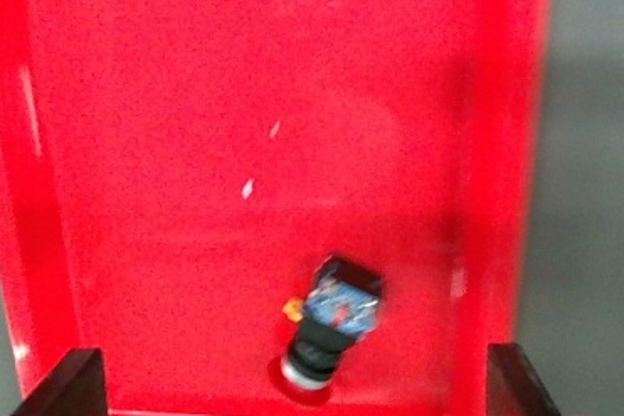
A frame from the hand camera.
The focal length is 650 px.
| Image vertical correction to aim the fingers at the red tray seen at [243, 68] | up |
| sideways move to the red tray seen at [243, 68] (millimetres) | 37 to the left |
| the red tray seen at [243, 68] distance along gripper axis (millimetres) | 160 |
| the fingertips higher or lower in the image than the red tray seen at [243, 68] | lower |
